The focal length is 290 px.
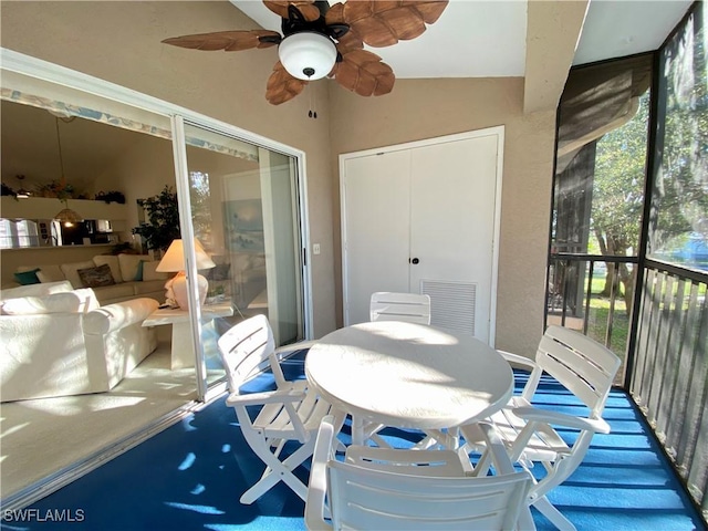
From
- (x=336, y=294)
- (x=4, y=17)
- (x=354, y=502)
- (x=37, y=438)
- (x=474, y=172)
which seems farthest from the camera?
(x=336, y=294)

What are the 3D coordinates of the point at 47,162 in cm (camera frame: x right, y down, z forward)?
(-514, -173, 487)

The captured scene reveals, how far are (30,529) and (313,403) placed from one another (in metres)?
1.35

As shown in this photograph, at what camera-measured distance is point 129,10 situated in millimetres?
1690

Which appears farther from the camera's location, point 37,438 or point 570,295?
point 570,295

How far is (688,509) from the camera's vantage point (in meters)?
1.41

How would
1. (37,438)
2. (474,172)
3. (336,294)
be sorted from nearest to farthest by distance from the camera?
(37,438), (474,172), (336,294)

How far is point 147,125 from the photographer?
79.1 inches

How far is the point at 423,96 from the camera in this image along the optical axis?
2822 mm

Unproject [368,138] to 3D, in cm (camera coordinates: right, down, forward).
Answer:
(16, -138, 318)

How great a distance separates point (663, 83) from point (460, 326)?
93.6 inches

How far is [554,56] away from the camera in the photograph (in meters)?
1.62

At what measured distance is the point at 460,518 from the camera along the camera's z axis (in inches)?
26.2

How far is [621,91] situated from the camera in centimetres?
228

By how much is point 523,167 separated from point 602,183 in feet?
1.97

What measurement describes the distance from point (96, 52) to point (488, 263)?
123 inches

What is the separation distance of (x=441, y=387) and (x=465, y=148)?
7.63 feet

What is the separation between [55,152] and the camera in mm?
4699

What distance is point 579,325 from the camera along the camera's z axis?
2586 mm

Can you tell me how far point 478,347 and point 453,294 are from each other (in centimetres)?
150

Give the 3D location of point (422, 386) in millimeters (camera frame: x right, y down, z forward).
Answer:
(266, 474, 1139)

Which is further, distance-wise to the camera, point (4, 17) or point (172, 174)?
point (172, 174)

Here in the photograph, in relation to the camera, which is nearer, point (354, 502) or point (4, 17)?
point (354, 502)
